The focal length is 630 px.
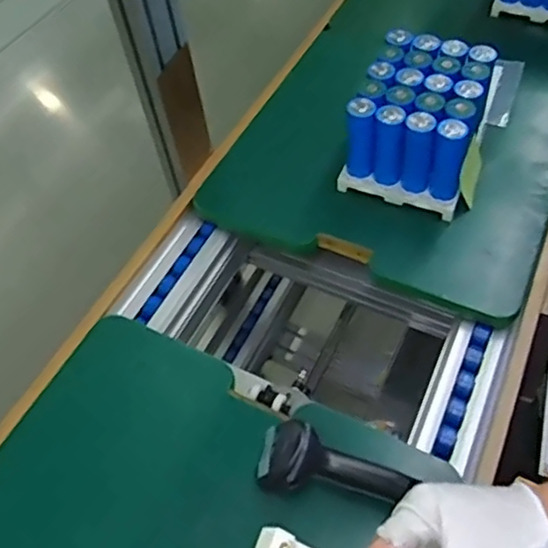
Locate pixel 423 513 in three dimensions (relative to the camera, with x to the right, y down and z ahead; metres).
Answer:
(0.090, 0.142, 0.392)

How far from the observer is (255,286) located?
136.5cm

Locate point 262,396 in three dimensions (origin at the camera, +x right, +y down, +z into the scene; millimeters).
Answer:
(-13, 146, 788)

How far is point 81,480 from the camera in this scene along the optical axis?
0.792 meters

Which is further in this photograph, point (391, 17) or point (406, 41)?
point (391, 17)

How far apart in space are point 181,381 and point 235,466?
0.407ft

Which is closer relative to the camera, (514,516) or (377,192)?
(514,516)

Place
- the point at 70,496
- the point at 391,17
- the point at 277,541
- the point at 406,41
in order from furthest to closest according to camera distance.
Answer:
1. the point at 391,17
2. the point at 406,41
3. the point at 70,496
4. the point at 277,541

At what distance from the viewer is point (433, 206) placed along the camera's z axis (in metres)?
0.912

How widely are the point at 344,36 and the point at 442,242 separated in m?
0.565

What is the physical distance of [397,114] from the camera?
83.3cm

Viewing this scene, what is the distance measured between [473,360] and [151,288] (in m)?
0.455

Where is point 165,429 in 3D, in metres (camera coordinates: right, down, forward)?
(-0.135, 0.191, 0.824)

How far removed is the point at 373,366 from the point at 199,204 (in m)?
0.553

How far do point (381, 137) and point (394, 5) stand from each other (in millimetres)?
604

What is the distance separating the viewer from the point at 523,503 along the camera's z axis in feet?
1.279

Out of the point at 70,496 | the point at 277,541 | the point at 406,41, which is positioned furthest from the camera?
the point at 406,41

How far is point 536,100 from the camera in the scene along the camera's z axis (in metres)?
1.042

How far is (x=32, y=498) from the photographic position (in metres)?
0.772

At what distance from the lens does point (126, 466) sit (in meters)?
0.808

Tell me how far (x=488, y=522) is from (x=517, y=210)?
25.50 inches

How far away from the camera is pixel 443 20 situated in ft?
4.225

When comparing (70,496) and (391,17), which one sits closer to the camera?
(70,496)
